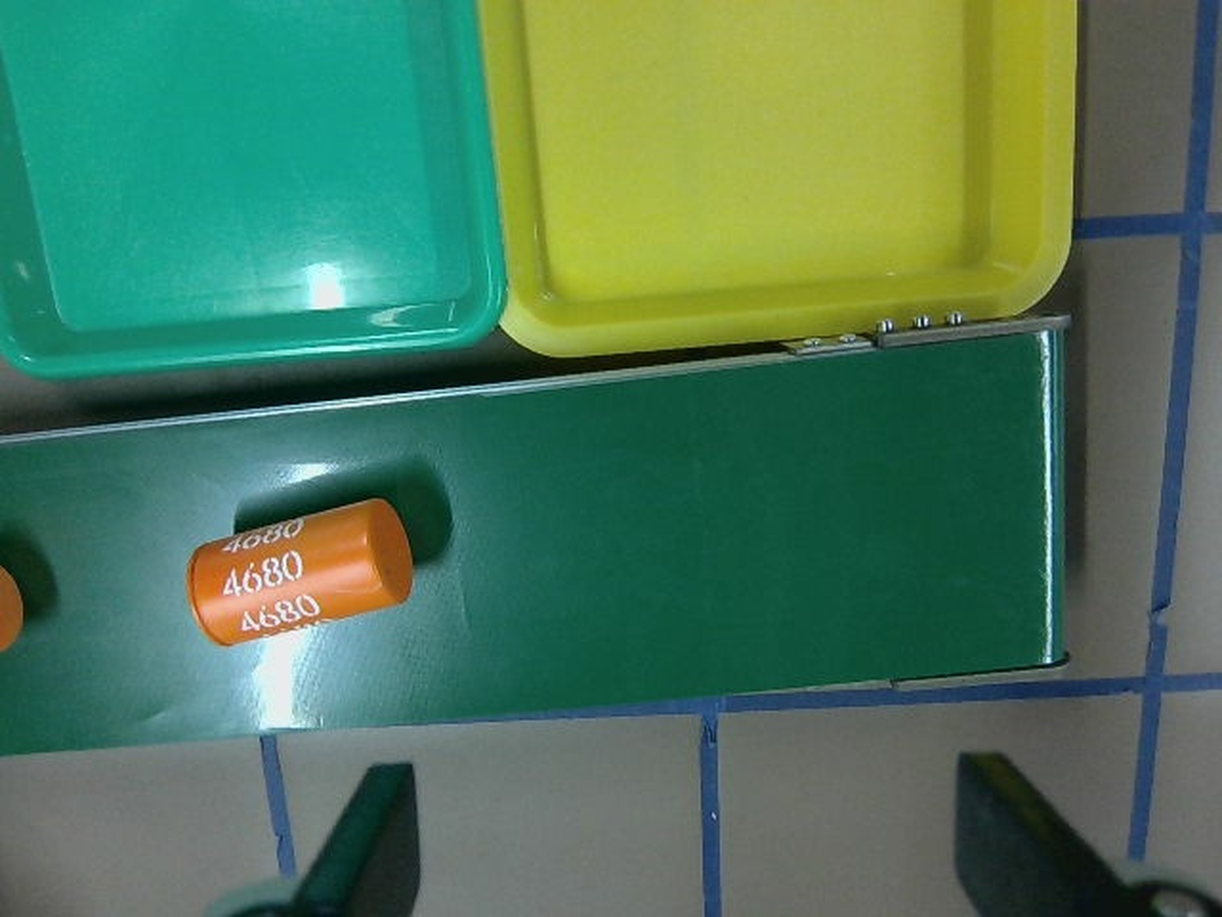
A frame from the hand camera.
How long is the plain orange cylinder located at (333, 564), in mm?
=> 91
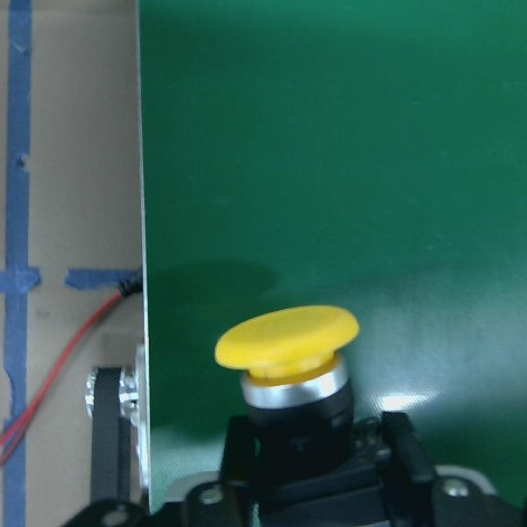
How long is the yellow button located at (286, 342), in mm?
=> 40
